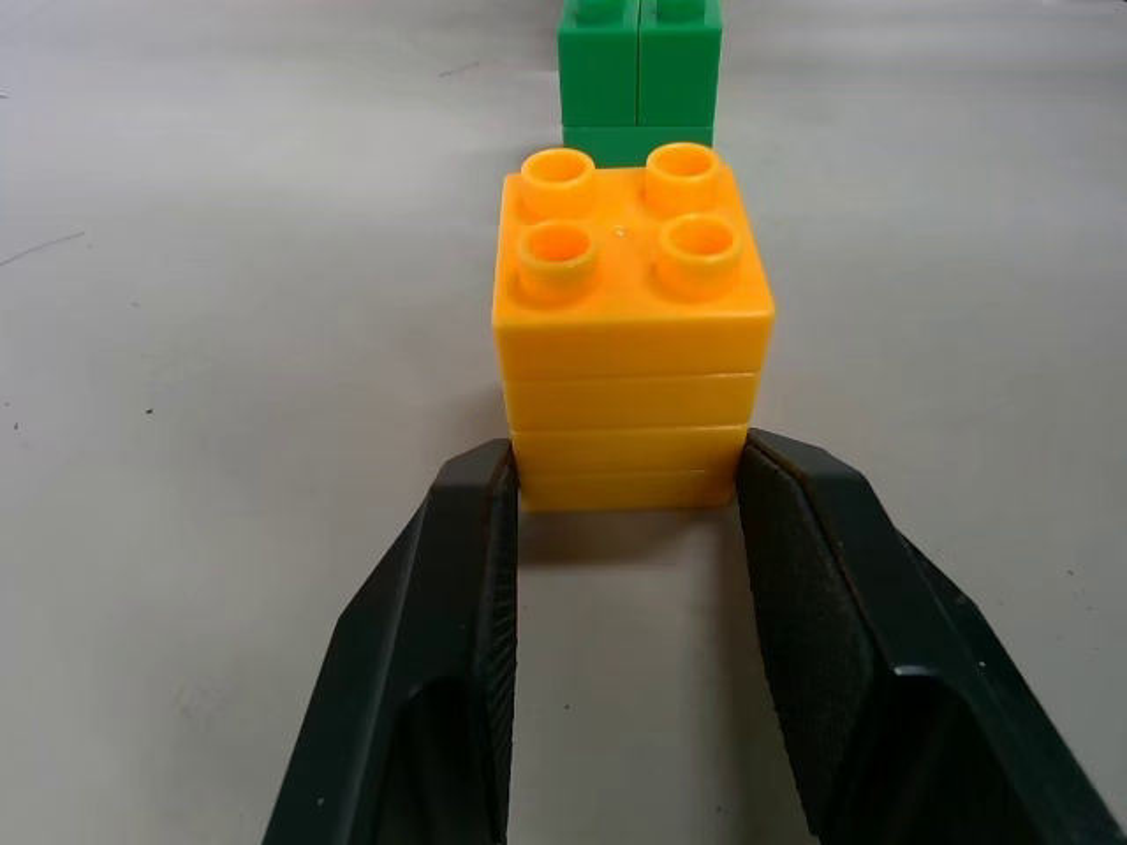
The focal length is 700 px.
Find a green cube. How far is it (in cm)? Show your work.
Pixel: (678, 36)
Edge pixels: (640, 62), (720, 64)
Apparent size = sqrt((720 - 640)^2 + (64 - 62)^2) = 80 px
Real size: about 1.6 cm
Depth = focal length * real size / apparent size = 700 * 1.6 / 80 = 14.0 cm
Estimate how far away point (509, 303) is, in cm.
8.1
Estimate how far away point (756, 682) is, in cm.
8.5
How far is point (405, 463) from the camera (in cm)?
10.7
